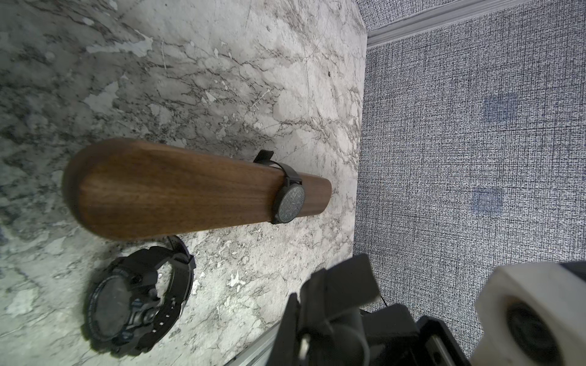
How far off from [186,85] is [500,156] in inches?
28.51

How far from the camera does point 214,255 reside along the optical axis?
232 mm

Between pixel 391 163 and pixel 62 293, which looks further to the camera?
pixel 391 163

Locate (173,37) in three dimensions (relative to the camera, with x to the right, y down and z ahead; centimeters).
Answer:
(-11.2, -12.4, 18.2)

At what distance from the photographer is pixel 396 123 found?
66.8 cm

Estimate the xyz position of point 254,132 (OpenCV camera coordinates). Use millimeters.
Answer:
(-58, -68, 271)

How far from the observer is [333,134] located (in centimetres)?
48.1

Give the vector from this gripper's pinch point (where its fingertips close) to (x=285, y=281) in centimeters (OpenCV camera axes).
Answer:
(-2.3, 10.2, 25.6)

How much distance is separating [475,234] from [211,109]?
0.703 metres

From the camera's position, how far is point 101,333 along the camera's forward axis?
0.137 meters

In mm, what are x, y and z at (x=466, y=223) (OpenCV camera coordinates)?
(469, 97, 573)

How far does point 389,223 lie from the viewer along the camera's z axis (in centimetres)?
67.5

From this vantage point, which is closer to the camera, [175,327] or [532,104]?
[175,327]

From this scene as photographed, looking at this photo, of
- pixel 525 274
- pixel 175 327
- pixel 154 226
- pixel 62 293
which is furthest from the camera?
pixel 175 327

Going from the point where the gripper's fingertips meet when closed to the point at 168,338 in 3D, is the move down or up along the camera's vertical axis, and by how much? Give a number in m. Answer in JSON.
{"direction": "down", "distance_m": 0.085}

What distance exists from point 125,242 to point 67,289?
0.125ft

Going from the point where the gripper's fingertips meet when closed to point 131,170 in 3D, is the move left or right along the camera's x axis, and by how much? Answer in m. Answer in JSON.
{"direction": "left", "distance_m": 0.077}

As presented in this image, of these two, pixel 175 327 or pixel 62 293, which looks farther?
pixel 175 327

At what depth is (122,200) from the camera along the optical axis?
9.4 centimetres

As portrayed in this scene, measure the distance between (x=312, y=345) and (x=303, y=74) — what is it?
37.3 centimetres

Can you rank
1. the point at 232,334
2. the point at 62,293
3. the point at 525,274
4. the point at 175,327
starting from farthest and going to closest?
1. the point at 232,334
2. the point at 175,327
3. the point at 62,293
4. the point at 525,274

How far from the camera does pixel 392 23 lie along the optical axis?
647 millimetres

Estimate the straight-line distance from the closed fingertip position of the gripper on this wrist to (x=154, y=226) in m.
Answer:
0.084

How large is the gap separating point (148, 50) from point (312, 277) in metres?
0.208

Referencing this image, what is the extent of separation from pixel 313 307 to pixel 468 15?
848mm

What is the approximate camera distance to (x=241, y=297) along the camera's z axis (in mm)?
270

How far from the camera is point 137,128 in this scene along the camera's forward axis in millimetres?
164
